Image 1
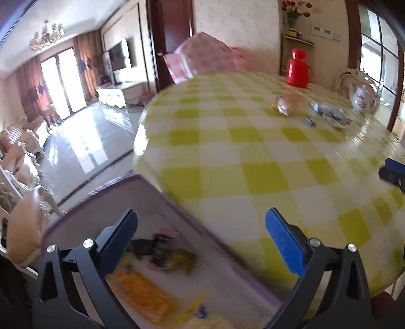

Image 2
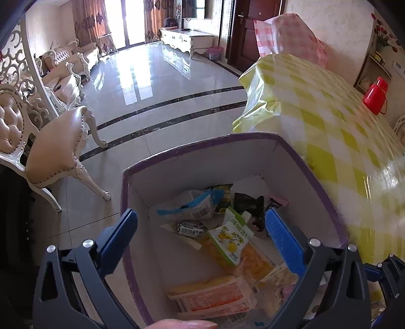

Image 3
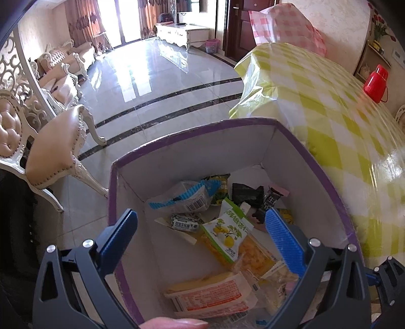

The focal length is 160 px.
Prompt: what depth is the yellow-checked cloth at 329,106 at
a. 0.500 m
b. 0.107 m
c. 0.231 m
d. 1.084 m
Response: c.

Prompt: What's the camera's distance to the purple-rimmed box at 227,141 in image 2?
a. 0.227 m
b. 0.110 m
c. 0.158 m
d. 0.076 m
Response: a.

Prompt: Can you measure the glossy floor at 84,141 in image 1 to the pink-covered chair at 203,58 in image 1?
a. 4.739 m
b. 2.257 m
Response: b.

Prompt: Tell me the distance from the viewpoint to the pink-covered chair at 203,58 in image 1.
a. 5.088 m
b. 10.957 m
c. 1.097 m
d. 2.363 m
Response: c.

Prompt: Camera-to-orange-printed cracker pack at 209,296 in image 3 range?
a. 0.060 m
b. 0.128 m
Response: b.

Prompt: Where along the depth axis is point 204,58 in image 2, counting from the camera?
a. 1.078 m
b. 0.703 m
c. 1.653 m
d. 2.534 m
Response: d.

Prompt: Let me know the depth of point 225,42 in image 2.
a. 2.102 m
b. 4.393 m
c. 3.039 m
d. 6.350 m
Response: a.

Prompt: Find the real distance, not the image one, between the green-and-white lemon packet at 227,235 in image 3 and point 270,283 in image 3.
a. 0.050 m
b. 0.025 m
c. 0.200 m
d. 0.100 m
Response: d.

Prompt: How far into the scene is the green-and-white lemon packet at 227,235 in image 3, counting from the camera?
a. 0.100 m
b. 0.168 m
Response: b.

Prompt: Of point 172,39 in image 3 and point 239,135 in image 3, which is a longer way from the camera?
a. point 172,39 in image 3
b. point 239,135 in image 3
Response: a.

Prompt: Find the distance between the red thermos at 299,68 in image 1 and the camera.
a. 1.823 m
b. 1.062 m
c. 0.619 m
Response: c.

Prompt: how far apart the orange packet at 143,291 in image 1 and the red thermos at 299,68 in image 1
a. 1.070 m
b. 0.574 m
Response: a.

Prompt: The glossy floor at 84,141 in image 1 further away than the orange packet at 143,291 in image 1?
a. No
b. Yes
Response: b.

